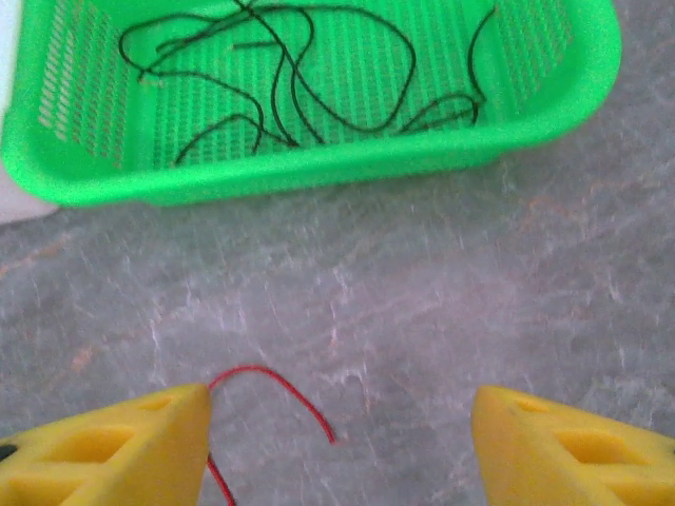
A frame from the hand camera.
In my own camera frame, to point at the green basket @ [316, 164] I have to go up.
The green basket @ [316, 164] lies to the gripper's left.
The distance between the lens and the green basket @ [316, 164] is 22 centimetres.
